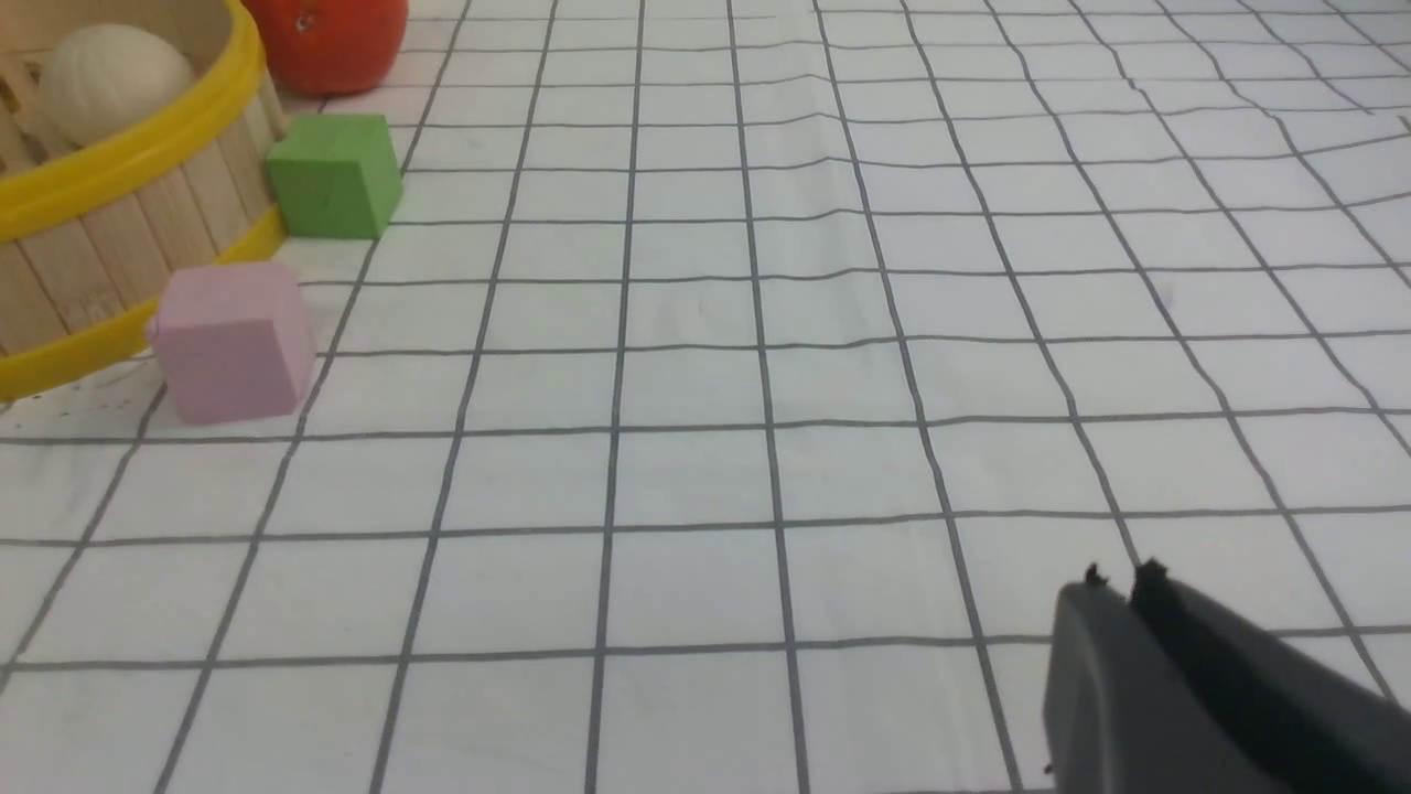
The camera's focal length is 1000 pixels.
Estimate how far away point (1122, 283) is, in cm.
36.1
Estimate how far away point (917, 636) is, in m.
0.250
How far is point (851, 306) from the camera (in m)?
0.353
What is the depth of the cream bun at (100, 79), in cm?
36.6
